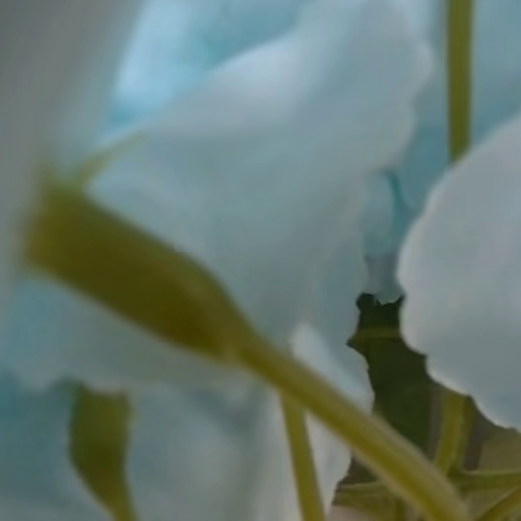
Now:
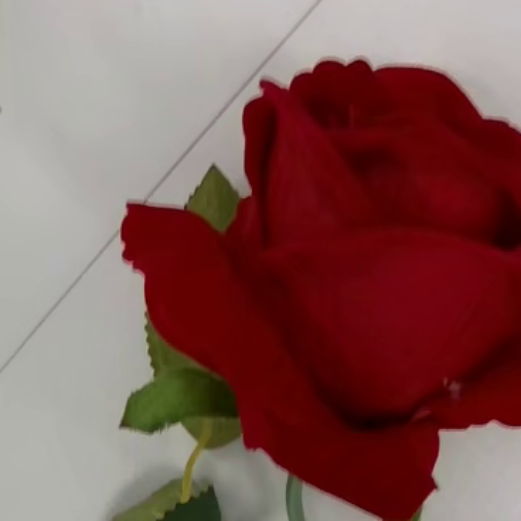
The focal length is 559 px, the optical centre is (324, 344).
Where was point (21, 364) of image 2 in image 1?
out of view
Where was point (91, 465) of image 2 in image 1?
out of view
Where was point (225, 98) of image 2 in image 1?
out of view
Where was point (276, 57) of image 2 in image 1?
out of view
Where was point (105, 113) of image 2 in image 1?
out of view
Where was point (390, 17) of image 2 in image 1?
out of view
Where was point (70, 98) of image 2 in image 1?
out of view
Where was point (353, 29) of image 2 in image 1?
out of view
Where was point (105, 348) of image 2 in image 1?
out of view
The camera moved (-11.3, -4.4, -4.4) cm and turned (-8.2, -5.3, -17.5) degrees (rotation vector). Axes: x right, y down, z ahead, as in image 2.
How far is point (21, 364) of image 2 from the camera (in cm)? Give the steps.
Same point in image 1: out of view, so can't triangulate
Depth ≈ 16.8 cm
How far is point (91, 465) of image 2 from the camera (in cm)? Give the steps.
Same point in image 1: out of view, so can't triangulate
Depth ≈ 17.5 cm
